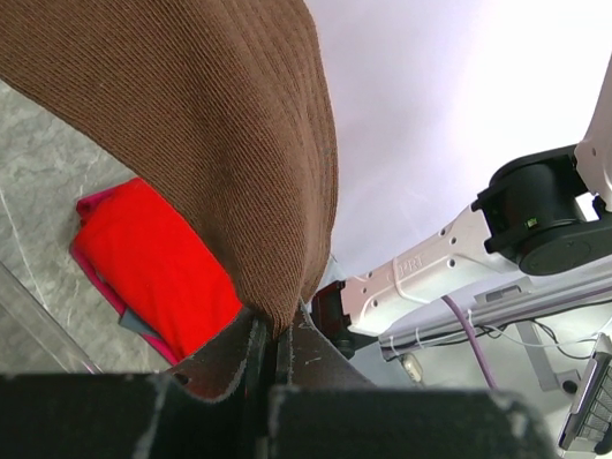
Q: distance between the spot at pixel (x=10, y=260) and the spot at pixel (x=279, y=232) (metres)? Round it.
0.36
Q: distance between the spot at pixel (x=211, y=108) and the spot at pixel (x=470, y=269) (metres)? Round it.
0.37
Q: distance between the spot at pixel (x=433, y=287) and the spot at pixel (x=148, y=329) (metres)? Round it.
0.29
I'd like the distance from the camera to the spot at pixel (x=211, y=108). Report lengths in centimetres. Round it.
11
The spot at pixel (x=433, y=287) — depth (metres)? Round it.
0.46
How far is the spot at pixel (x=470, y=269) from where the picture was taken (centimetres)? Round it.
43
